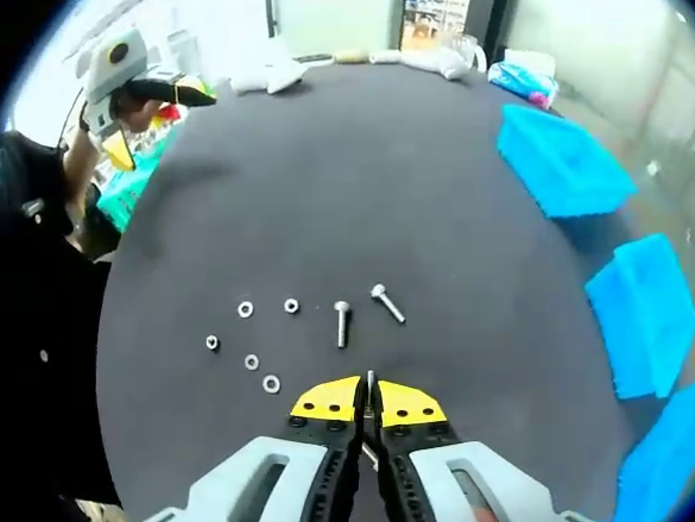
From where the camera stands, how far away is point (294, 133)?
23.6 centimetres

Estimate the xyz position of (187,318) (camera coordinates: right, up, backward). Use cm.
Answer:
(-10.9, -3.8, -14.2)

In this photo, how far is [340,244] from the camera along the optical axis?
0.164 m

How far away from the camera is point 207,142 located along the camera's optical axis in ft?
0.812

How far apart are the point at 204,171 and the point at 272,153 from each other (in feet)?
0.246

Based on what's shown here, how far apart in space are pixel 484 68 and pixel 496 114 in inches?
10.85

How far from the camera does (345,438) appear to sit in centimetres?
6.1

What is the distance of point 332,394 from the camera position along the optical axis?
88mm

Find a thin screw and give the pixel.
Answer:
(370,383)

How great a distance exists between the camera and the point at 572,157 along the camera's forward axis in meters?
0.206

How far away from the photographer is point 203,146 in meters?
0.243

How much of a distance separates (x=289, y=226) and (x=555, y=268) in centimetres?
20.6

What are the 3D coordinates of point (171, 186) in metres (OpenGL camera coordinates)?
(-0.190, 0.078, -0.212)

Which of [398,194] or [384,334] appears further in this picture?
[398,194]

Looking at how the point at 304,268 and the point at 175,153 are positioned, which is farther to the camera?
the point at 175,153

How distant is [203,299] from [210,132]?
0.235m

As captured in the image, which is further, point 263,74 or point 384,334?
point 263,74

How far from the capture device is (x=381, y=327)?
0.136 metres
